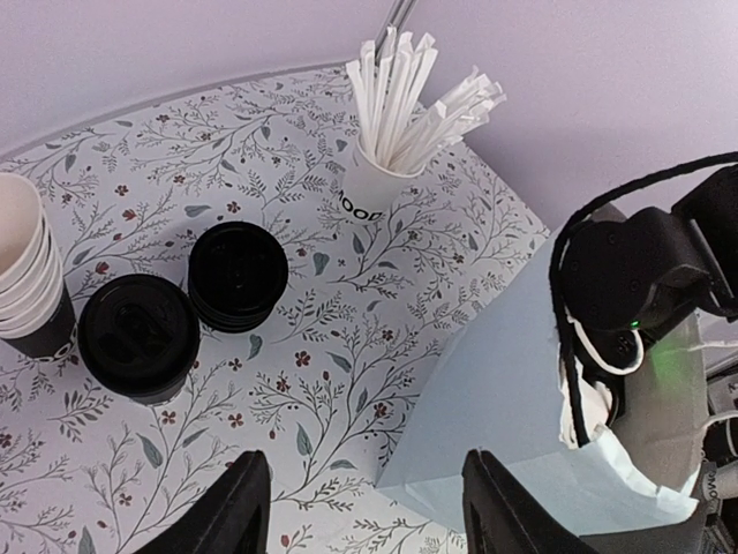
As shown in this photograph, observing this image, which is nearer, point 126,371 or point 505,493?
point 505,493

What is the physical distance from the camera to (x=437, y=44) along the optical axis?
730 millimetres

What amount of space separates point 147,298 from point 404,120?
1.058 ft

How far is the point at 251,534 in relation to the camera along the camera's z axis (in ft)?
0.267

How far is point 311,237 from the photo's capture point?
1.548ft

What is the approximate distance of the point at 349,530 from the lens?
1.023 feet

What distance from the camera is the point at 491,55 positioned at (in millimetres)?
668

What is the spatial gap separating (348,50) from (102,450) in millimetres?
816

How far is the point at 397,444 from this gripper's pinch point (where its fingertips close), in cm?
29.8

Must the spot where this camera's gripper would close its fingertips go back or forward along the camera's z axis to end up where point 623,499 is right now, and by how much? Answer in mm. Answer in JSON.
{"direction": "forward", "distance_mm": 55}

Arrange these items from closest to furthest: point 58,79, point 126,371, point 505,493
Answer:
1. point 505,493
2. point 126,371
3. point 58,79

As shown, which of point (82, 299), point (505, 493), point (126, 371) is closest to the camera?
point (505, 493)

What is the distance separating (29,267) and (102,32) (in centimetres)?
37.2

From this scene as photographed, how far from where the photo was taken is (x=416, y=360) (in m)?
0.438

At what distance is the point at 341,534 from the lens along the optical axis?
0.306 metres

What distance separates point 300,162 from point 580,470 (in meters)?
0.493

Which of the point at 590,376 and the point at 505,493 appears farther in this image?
the point at 590,376

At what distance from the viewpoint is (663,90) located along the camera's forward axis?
48.1cm

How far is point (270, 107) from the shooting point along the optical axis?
57.3cm

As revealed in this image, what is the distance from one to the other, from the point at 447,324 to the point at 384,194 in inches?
7.03

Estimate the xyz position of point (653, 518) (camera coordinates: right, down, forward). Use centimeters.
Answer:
(15.8, 13.6, 14.6)

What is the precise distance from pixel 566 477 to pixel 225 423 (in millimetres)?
282

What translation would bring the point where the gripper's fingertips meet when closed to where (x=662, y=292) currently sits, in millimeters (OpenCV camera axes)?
(147, -41, 63)

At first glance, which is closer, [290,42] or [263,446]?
[263,446]

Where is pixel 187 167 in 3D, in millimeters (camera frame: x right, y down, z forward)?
(-226, -132, 454)

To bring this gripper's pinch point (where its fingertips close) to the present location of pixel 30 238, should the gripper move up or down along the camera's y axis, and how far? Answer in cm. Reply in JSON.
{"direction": "up", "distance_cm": 7.3}

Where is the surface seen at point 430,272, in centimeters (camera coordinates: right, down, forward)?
(8.6, 0.2, 51.7)
